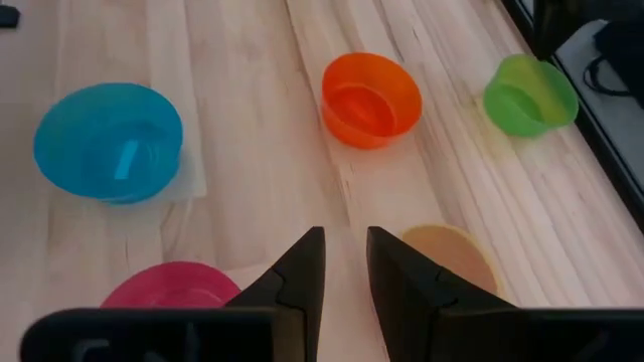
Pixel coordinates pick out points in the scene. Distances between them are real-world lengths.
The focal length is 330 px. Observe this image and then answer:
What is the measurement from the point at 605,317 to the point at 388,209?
330 millimetres

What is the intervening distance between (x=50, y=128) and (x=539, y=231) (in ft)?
1.758

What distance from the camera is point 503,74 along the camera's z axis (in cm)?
46.8

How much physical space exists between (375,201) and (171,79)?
27.2 cm

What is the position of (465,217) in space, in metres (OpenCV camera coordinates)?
(0.169, 0.039, 0.379)

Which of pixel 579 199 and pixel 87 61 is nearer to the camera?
pixel 87 61

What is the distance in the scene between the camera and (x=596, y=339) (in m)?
0.037

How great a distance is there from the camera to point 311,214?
0.343m

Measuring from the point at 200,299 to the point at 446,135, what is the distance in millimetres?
344

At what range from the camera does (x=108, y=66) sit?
14.32 inches

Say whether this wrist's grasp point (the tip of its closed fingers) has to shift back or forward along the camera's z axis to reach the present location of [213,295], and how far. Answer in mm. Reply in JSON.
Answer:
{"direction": "forward", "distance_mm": 178}

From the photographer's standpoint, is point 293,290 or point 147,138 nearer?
point 293,290

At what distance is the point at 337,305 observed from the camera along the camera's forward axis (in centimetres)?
31.2

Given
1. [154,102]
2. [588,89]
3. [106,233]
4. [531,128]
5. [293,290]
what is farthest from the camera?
[588,89]

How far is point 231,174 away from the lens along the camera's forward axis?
34.3cm

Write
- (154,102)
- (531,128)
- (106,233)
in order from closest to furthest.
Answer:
1. (106,233)
2. (154,102)
3. (531,128)

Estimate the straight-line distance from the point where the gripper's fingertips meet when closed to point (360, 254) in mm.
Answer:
235

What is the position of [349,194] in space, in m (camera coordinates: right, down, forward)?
(0.032, 0.012, 0.361)

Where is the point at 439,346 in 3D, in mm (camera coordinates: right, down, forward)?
(22, 30, 60)

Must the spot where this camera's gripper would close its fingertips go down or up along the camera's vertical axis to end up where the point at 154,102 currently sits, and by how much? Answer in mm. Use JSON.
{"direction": "up", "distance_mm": 101}

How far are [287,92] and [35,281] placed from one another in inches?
12.05

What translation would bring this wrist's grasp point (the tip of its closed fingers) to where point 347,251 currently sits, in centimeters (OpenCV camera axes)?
(1.7, 5.1, 22.5)

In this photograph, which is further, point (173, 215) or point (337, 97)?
point (337, 97)

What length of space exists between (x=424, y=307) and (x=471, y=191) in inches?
14.48

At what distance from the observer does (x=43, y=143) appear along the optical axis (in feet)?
0.960

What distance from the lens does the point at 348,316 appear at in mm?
310

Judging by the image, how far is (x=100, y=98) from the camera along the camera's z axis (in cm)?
31.6
